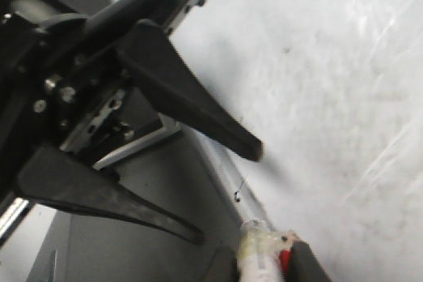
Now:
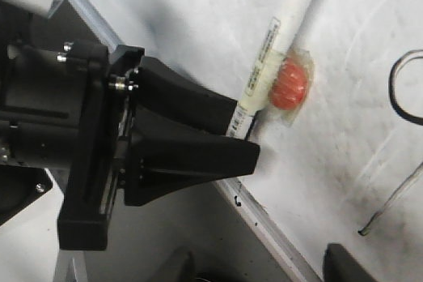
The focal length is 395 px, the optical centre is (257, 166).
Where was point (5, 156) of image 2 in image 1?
moved
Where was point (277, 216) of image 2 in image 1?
[277, 214]
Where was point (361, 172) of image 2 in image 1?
[369, 167]
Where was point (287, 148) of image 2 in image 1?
[297, 143]
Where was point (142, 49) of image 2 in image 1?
moved
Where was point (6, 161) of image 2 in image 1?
moved
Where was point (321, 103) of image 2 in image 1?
[337, 99]
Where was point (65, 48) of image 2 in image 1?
moved
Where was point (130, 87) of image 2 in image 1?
moved
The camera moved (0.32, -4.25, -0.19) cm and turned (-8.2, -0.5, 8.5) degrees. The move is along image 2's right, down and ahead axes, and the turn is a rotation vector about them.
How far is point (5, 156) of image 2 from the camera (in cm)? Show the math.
In image 1: it moved, so can't triangulate
Depth by eye ≈ 18.7 cm
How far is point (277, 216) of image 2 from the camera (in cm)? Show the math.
In image 1: (277, 214)
Lens distortion: small
Without the rotation = (277, 214) rotated by (8.2, 0.5, -8.5) degrees = (283, 154)
Disparity in y = 154 - 216 = -62 px
Pixels from centre = 154 - 166 = -12 px
Depth = (focal length × move down - pixels from centre × move ahead) / disparity = (395 × (-4.25) - (-12) × (-0.19)) / (-62) = (-1678.75 - 2.28) / (-62) = -1681.03 / (-62) = 27.1 cm
